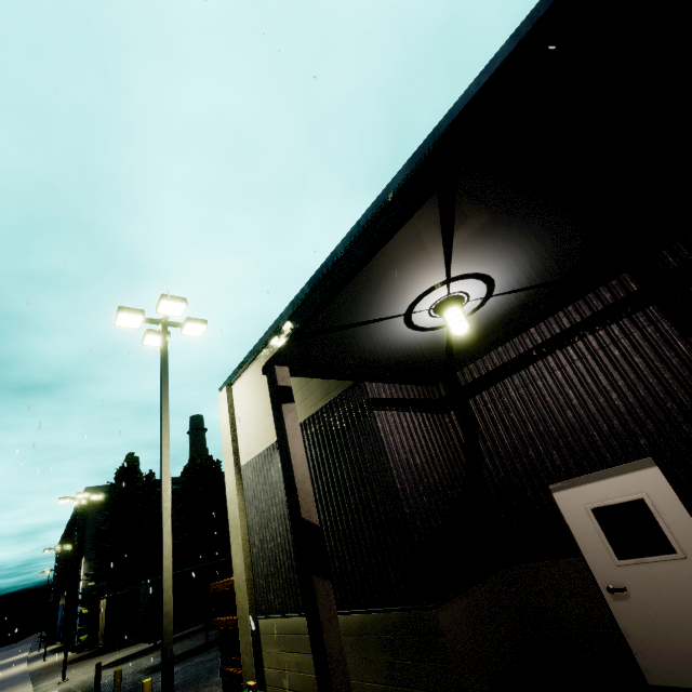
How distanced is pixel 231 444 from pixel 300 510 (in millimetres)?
6579

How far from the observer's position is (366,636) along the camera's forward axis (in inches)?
216

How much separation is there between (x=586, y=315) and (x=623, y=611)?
13.7 feet

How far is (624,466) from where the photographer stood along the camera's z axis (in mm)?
4930

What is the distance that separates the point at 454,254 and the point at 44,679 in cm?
3620

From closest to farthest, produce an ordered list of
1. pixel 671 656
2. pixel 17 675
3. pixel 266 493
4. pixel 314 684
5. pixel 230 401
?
pixel 671 656 → pixel 314 684 → pixel 266 493 → pixel 230 401 → pixel 17 675

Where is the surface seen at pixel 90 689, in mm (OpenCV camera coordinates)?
(-11646, 15635, 15758)

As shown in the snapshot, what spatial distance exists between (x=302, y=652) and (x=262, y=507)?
293 centimetres

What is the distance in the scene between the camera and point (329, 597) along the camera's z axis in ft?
11.9

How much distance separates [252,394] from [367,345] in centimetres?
566

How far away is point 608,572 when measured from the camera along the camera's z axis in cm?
493

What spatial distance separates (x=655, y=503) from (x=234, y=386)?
32.0 feet

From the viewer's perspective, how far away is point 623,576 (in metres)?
4.80

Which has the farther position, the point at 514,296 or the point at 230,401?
the point at 230,401

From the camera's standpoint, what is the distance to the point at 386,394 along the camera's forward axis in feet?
20.9

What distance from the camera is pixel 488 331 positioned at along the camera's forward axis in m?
5.66

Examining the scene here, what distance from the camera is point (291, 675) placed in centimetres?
684

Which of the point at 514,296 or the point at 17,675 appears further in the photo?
the point at 17,675

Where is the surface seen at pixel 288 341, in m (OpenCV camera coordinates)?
(-0.75, -0.06, 4.48)

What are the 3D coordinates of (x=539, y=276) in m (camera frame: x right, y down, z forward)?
(2.53, -0.91, 4.54)

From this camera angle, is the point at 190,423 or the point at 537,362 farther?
the point at 190,423

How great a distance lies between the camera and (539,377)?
19.2 ft

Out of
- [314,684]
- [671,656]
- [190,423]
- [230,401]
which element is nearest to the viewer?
[671,656]
